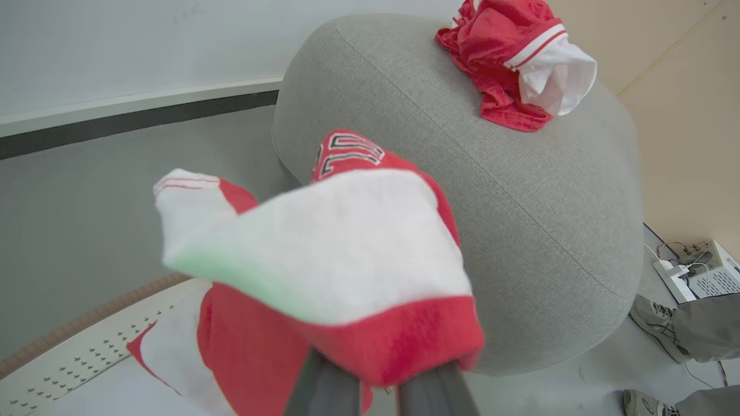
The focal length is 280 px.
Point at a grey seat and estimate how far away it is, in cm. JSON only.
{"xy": [520, 191], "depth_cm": 30.7}
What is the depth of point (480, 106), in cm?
33.9
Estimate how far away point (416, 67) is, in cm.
34.5
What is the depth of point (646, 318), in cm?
81.6
